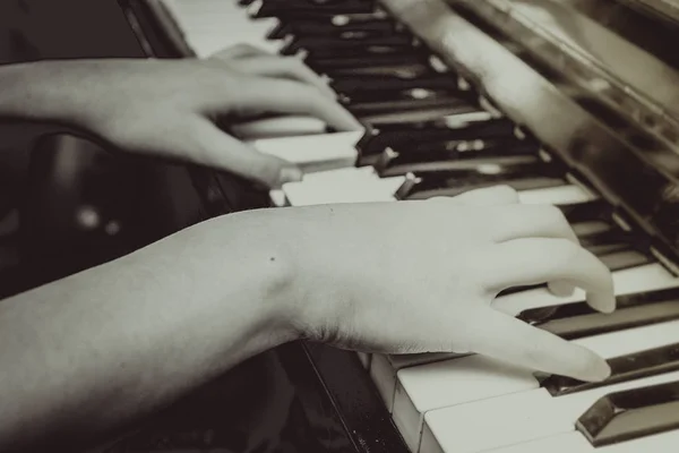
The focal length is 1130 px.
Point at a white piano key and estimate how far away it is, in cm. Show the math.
Location: (342, 188)
Opposite edges: (284, 190), (402, 184)
Span in pixels = sqrt((402 - 284)**2 + (190 - 184)**2) = 118 px
Physical span ~ 5.9 cm
Depth = focal length * physical span / span in pixels = 1130 * 5.9 / 118 = 56.5 cm
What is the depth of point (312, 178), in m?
0.574
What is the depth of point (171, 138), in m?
0.597
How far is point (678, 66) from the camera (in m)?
0.521
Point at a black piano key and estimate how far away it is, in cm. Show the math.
Location: (480, 179)
Opposite edges: (396, 193), (559, 172)
Span in pixels = sqrt((559 - 396)**2 + (193 - 172)**2) = 164 px
Physical span ~ 8.4 cm
Depth = focal length * physical span / span in pixels = 1130 * 8.4 / 164 = 57.9 cm
